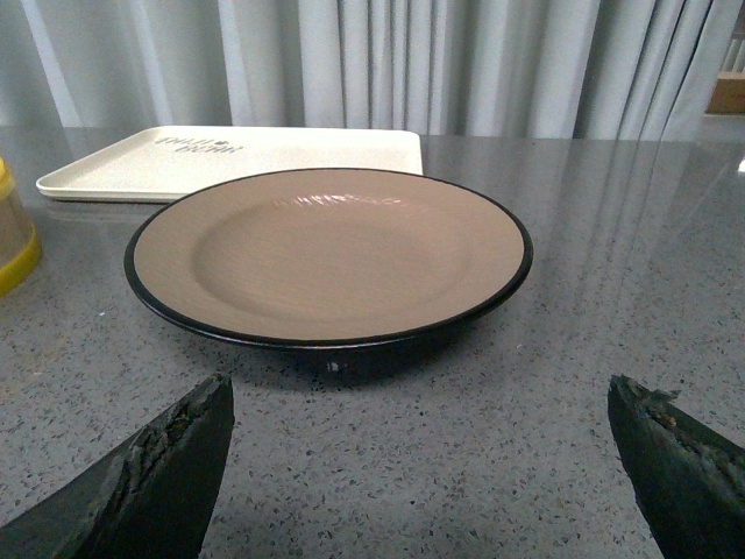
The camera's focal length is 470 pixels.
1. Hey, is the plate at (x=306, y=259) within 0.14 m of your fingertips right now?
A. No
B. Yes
A
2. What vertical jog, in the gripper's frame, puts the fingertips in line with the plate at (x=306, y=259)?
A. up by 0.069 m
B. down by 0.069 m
B
